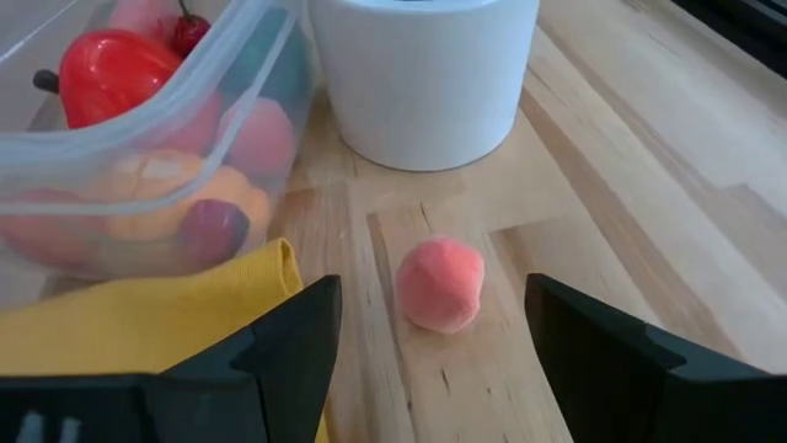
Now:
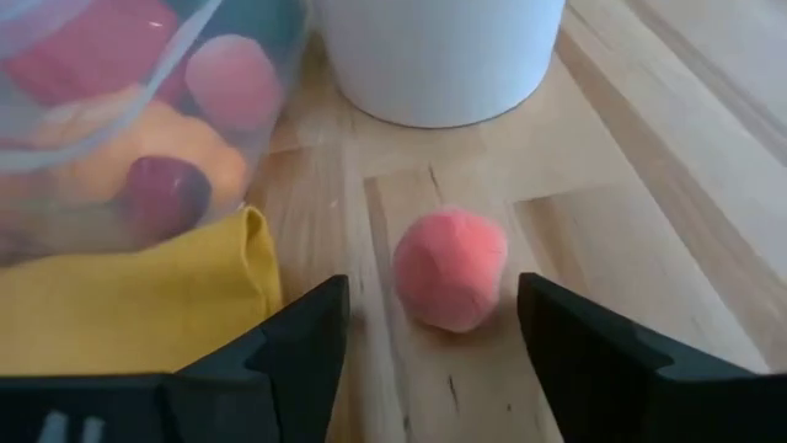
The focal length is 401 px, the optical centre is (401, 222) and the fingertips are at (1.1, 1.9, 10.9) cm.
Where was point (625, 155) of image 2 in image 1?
[575, 193]
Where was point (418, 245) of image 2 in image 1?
[416, 266]
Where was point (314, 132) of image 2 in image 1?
[322, 174]
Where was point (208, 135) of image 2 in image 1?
[242, 182]
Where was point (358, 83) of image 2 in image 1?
[360, 134]
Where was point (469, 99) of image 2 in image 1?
[450, 148]
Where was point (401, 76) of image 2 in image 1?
[396, 131]
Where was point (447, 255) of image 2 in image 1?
[440, 274]
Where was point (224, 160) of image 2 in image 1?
[255, 201]
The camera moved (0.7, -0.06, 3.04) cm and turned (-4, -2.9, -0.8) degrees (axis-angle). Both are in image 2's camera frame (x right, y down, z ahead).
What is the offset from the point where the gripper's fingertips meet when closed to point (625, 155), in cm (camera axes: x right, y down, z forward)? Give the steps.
In image 1: (575, 193)
Lens distortion: small
Without the rotation = (575, 193) rotated by (4, 2.9, 0.8) degrees = (602, 166)
Parallax in x = 602 − 625 = -23 px
Pixels from centre = 602 − 401 = 201 px
Depth = (focal length × move right − pixels from centre × move ahead) / parallax = (401 × 0.7 − 201 × 3.04) / (-23) = (280.7 − 611.04) / (-23) = -330.34 / (-23) = 14.4 cm
Right of the camera = (x − centre x) × depth / focal length = (625 − 401) × 14.4 / 401 = 8.0 cm
Down from the camera = (y − centre y) × depth / focal length = (155 − 222) × 14.4 / 401 = -2.4 cm
From the fingertips = (right, down, depth) − fingertips = (8.0, -2.4, 14.4) − (1.1, 1.9, 10.9) = (6.9, -4.3, 3.5) cm
Would the fingertips close on that exact spot? no
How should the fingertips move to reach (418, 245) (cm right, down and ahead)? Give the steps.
In image 1: (416, 266)
Lens distortion: small
Without the rotation = (416, 266) rotated by (4, 2.9, 0.8) degrees = (436, 238)
Parallax in x = 436 − 418 = 18 px
Pixels from centre = 436 − 401 = 35 px
Depth = (focal length × move right − pixels from centre × move ahead) / parallax = (401 × 0.7 − 35 × 3.04) / 18 = (280.7 − 106.4) / 18 = 174.3 / 18 = 9.7 cm
Right of the camera = (x − centre x) × depth / focal length = (418 − 401) × 9.7 / 401 = 0.4 cm
Down from the camera = (y − centre y) × depth / focal length = (245 − 222) × 9.7 / 401 = 0.6 cm
From the fingertips = (right, down, depth) − fingertips = (0.4, 0.6, 9.7) − (1.1, 1.9, 10.9) = (-0.7, -1.3, -1.2) cm
Would the fingertips close on that exact spot? maybe
